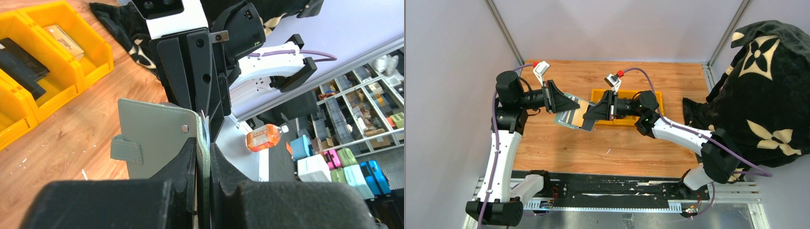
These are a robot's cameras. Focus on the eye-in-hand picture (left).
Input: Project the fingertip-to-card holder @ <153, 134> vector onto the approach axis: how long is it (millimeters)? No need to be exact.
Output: About 22 mm along the axis.
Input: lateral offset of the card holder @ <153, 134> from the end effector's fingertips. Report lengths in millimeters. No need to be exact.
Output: Just about 46 mm to the left.
